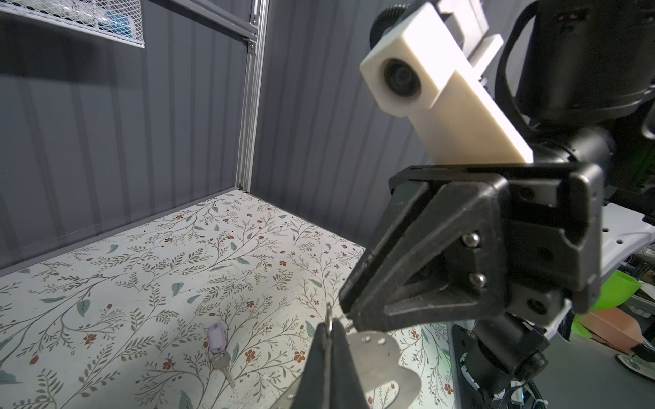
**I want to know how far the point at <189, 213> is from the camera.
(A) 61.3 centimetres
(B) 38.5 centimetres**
A

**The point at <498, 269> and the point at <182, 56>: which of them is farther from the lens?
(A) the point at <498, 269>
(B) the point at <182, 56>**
B

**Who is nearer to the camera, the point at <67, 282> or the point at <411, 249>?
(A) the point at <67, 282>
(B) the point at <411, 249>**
B

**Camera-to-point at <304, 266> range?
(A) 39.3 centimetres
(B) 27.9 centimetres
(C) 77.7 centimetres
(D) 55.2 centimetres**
D

